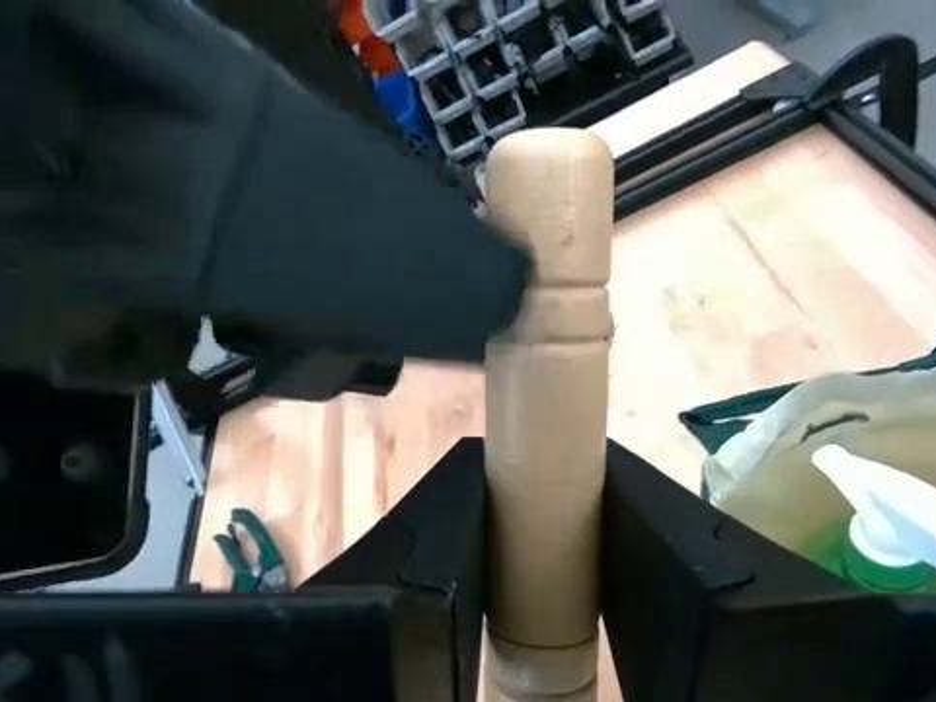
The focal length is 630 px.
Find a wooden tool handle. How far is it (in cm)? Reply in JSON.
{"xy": [550, 164], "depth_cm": 8.0}
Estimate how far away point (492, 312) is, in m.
0.07
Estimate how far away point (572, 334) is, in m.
0.08
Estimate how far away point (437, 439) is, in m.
0.57
